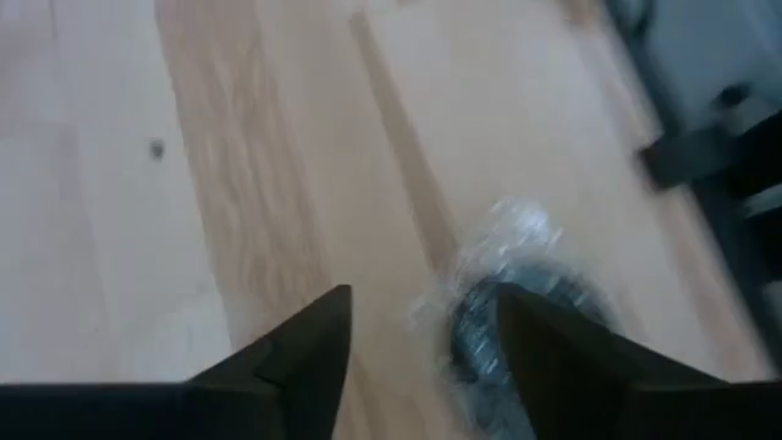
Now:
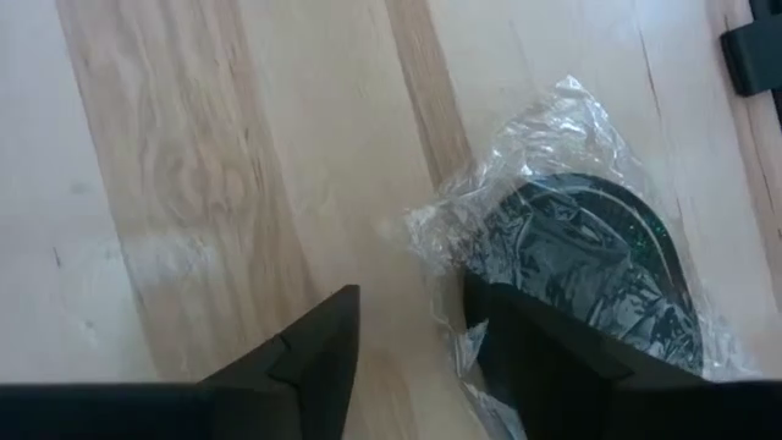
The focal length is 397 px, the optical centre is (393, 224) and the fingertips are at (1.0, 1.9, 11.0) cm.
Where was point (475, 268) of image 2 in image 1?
[461, 335]
